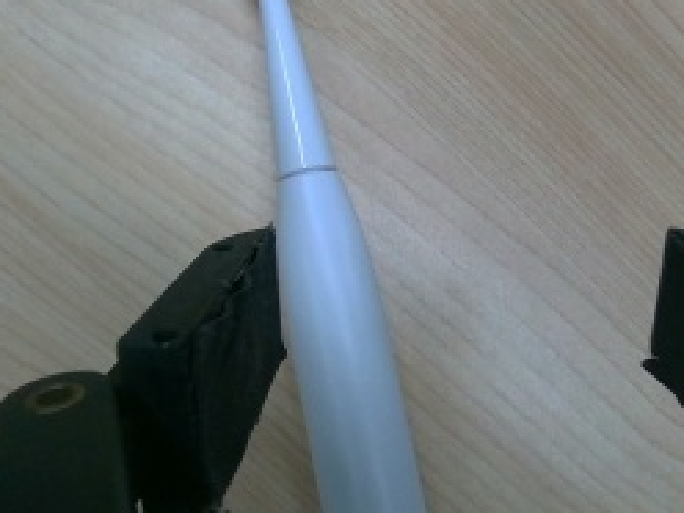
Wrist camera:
which one closer to camera, pixel x=445, y=296 or pixel x=390, y=506?
pixel x=390, y=506
which one closer to camera, the toothbrush @ x=318, y=299 or pixel x=602, y=213?
the toothbrush @ x=318, y=299
From where this photo was taken, how far away is pixel x=318, y=70? In millimeters, please.
172 mm
Pixel x=78, y=75 is how far from the toothbrush @ x=318, y=299? In millimeters, please.
90 mm
What distance is pixel x=78, y=75 from the camera at? In millimeters, please.
169 mm
From pixel x=318, y=70, how far is pixel x=4, y=23? In millimeters, please.
84 mm
